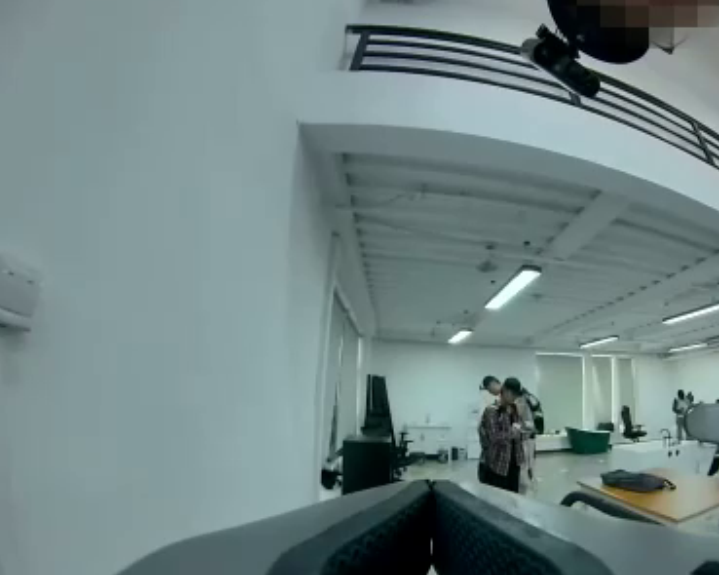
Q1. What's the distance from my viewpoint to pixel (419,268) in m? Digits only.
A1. 3.34

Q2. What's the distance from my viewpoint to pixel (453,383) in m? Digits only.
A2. 5.21

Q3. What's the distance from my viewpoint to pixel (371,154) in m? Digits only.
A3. 1.90

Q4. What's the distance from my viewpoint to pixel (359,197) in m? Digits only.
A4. 2.33

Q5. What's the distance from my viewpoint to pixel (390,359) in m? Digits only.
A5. 5.54

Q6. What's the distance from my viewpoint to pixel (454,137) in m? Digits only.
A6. 1.35

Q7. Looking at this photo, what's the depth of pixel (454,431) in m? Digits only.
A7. 4.89

